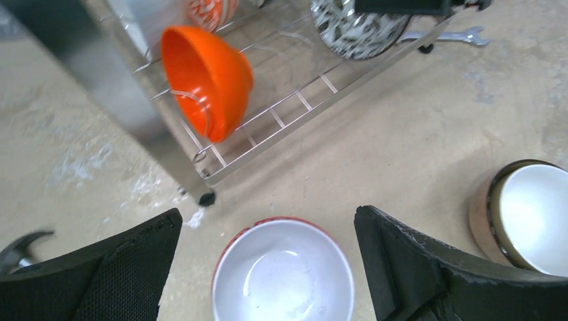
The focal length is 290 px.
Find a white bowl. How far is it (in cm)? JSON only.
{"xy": [285, 277], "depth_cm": 26.6}
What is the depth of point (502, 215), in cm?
28.0
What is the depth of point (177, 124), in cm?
35.4
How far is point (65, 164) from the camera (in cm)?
32.5
